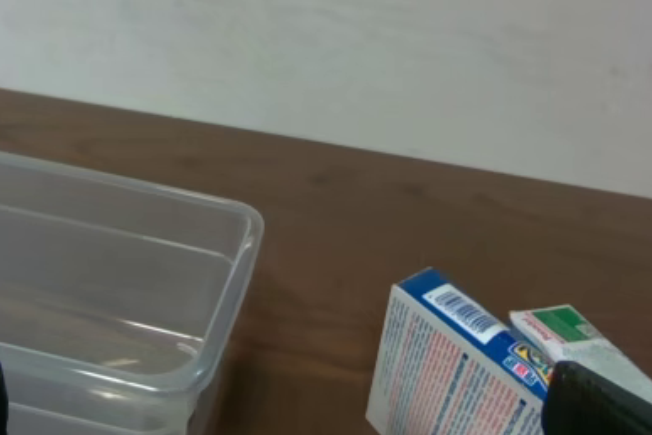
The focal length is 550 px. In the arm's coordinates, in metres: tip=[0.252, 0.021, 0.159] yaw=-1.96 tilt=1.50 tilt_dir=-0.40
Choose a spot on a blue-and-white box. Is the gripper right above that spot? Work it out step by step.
Blue-and-white box: pixel (464, 398)
Where the gripper would land: below the image
Error right in the image ≈ 0.086 m
Error up in the image ≈ 0.091 m
Image right, in the arm's axes = (cos(yaw), sin(yaw)) = (cos(-1.96), sin(-1.96)) = (-0.379, -0.925)
Image up, in the arm's axes = (-sin(yaw), cos(yaw)) = (0.925, -0.379)
Move = error right * image right + error up * image up = 0.086 * (-0.379, -0.925) + 0.091 * (0.925, -0.379) = (0.052, -0.114) m
Target = tip + move = (0.252, 0.021) + (0.052, -0.114) = (0.304, -0.093) m
Length of the move = sqrt(0.052^2 + (-0.114)^2) = 0.125 m
Lined up (within 0.02 m)? 0.125 >= 0.02, so no
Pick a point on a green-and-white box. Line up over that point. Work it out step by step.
Green-and-white box: pixel (568, 331)
Where the gripper would land: below the image
Error right in the image ≈ 0.192 m
Error up in the image ≈ 0.189 m
Image right, in the arm's axes = (cos(yaw), sin(yaw)) = (cos(-1.96), sin(-1.96)) = (-0.379, -0.925)
Image up, in the arm's axes = (-sin(yaw), cos(yaw)) = (0.925, -0.379)
Move = error right * image right + error up * image up = 0.192 * (-0.379, -0.925) + 0.189 * (0.925, -0.379) = (0.102, -0.249) m
Target = tip + move = (0.252, 0.021) + (0.102, -0.249) = (0.354, -0.228) m
Length of the move = sqrt(0.102^2 + (-0.249)^2) = 0.269 m
Lined up before the move (within 0.02 m)? 0.269 >= 0.02, so no
